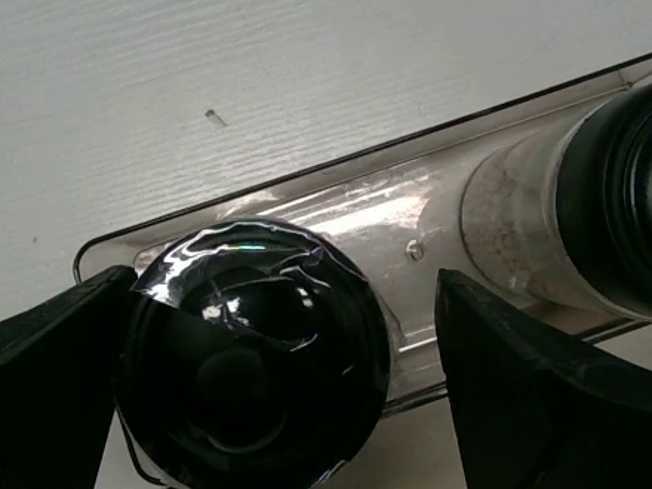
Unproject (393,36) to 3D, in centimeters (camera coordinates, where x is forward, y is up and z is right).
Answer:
(24.3, 8.8, 2.8)

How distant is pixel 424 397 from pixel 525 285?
0.207 feet

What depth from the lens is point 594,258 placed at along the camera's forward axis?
0.145 m

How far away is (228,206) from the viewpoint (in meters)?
0.238

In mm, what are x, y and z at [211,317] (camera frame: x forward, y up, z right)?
(119, -15, -24)

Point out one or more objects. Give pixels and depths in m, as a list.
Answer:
- dark black-capped bottle (249, 374): 0.119 m

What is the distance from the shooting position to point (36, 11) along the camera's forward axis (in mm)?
235

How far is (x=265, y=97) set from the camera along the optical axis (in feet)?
0.787

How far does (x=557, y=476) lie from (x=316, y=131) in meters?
0.183

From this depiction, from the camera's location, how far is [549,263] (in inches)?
6.79

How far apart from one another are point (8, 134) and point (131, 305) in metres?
0.152

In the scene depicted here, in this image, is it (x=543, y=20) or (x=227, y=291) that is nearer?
(x=227, y=291)

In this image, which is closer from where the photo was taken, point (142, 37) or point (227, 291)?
point (227, 291)

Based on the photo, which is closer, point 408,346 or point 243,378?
point 243,378

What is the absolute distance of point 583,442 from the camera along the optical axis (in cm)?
7.1

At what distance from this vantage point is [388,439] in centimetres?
24.0

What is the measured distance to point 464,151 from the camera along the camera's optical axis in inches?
9.59

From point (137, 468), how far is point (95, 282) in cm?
13.2
